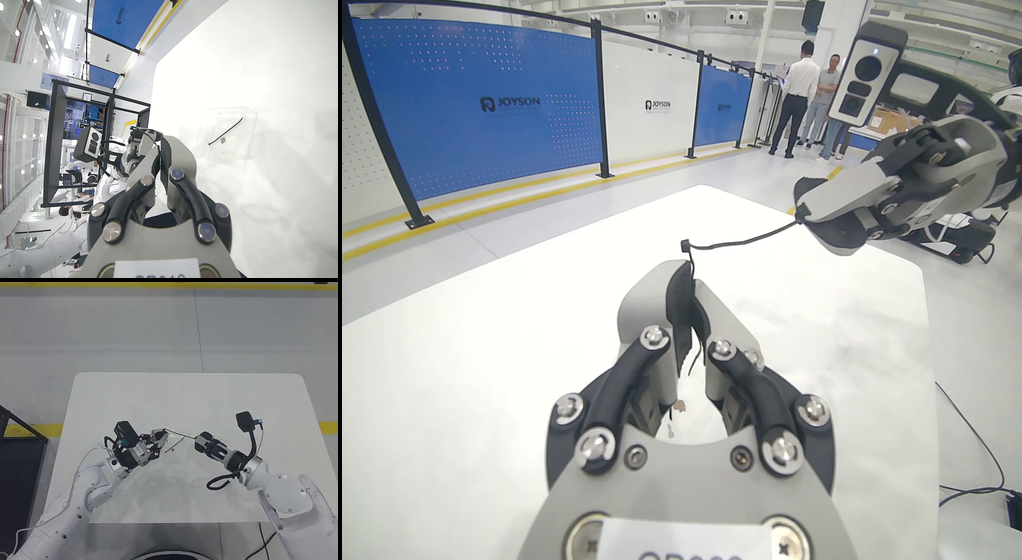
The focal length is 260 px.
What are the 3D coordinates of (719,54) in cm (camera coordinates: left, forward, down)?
(-58.8, 454.2, -421.8)

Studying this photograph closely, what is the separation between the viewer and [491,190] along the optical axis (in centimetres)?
180.7

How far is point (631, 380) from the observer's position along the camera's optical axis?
0.258 ft

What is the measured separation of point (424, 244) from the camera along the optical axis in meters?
1.354

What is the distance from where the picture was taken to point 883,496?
7.87 inches

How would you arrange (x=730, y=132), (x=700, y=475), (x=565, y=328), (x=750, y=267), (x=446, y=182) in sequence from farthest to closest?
1. (x=730, y=132)
2. (x=446, y=182)
3. (x=750, y=267)
4. (x=565, y=328)
5. (x=700, y=475)

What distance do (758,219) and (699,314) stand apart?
0.554 m

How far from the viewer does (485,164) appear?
160.4 cm

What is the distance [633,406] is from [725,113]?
14.187ft

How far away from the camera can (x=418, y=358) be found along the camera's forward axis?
25.2 centimetres

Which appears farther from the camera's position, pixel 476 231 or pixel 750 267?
pixel 476 231

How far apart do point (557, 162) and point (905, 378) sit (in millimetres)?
2402

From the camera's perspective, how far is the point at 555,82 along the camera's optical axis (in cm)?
170.0

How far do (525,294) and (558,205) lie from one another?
1.837 m

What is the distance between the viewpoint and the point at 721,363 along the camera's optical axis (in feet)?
0.275

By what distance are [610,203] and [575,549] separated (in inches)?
85.64

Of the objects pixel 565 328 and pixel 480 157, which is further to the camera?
pixel 480 157

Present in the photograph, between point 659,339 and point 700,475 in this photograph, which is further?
point 659,339

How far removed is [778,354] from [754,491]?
0.921 feet

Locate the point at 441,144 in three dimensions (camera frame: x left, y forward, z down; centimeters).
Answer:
(142.5, 136.3, -78.8)

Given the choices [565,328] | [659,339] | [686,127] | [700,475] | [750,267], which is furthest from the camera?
[686,127]

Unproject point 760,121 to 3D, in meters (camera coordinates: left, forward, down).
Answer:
(-1.304, 4.442, -2.844)

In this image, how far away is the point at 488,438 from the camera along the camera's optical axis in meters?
0.206
